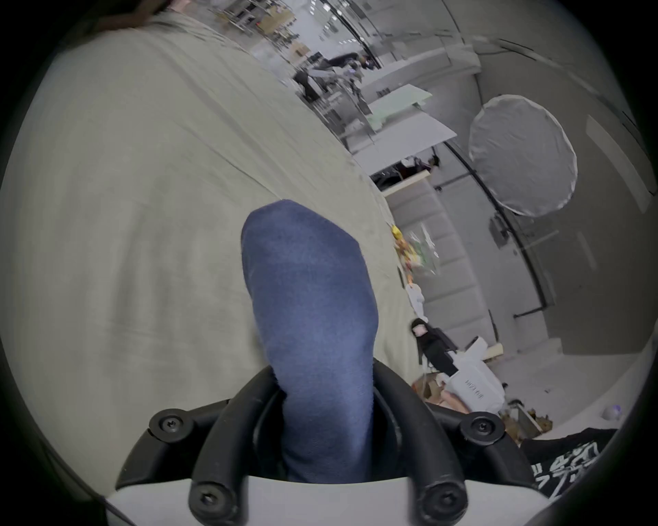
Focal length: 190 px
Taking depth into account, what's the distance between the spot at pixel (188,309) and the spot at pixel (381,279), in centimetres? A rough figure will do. 53
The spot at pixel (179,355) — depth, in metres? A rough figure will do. 0.11
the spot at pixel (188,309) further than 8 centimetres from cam yes
